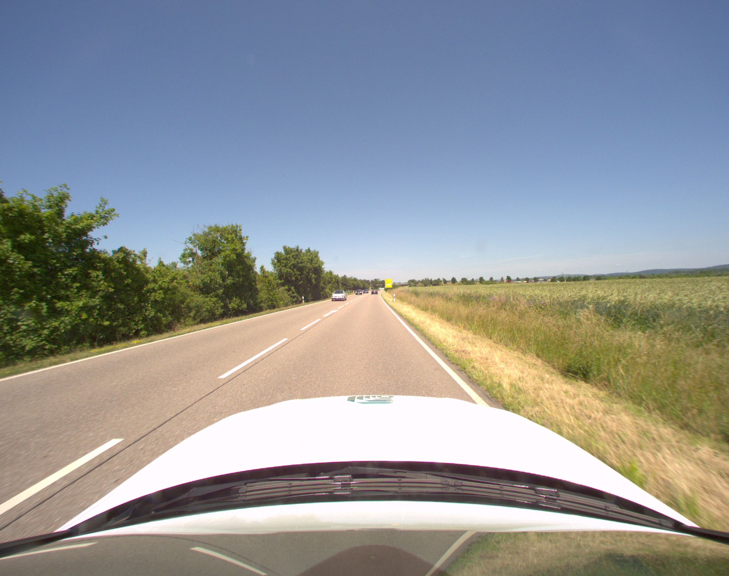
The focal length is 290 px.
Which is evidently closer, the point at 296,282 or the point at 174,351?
the point at 174,351

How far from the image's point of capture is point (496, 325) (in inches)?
359

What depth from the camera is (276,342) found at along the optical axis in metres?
8.39

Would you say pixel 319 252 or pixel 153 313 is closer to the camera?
pixel 153 313

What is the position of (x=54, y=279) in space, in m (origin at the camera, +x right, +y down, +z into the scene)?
(-9.34, -0.25, 8.68)

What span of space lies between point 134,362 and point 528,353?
364 inches

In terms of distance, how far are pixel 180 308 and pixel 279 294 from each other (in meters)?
15.7

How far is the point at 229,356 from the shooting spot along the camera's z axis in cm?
668

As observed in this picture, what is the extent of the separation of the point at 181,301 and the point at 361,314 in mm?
9451

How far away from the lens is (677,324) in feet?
20.2

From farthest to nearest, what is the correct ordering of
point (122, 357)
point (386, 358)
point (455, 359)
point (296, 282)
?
point (296, 282) > point (122, 357) > point (386, 358) > point (455, 359)

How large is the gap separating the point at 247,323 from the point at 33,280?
6912 mm

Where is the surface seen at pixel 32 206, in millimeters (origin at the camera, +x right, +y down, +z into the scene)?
(-9677, -2358, 8392)

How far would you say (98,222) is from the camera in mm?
9160

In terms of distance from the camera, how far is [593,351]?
572 cm

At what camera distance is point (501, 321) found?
9457 millimetres

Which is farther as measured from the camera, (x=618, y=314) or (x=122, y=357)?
(x=618, y=314)

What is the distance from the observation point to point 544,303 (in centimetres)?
1061

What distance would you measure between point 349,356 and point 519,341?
15.5ft

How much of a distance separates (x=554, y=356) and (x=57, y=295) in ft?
44.5

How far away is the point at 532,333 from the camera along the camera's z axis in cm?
763

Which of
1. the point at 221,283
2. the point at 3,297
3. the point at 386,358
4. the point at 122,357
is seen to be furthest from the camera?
the point at 221,283

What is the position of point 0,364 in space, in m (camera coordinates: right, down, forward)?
(-8.72, 1.80, 6.90)
